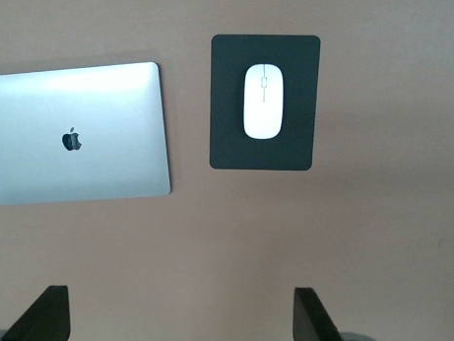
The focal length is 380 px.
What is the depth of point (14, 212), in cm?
65.3
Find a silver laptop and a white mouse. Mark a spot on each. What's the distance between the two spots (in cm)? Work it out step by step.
Silver laptop: pixel (76, 134), depth ≈ 61.1 cm
White mouse: pixel (264, 77), depth ≈ 57.0 cm
Gap across the image ≈ 30.6 cm
Depth gap = 61.1 − 57.0 = 4.1 cm
Total distance = √(gap across the image² + depth gap²) = √(30.6² + 4.1²) = 30.9 cm
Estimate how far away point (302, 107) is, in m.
0.596
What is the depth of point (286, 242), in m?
0.649
